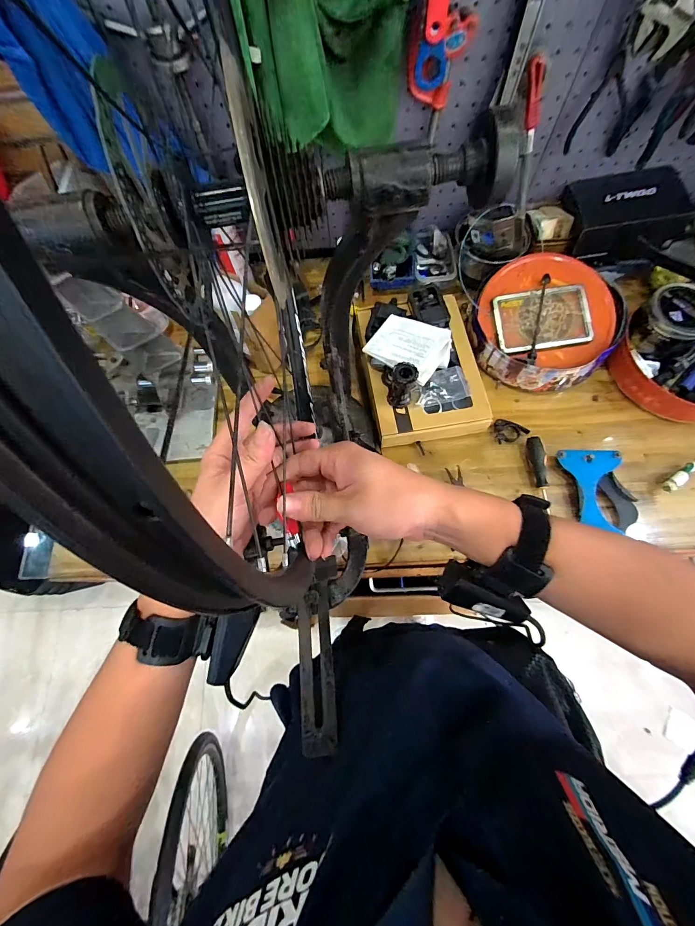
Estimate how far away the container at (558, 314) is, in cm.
74.1
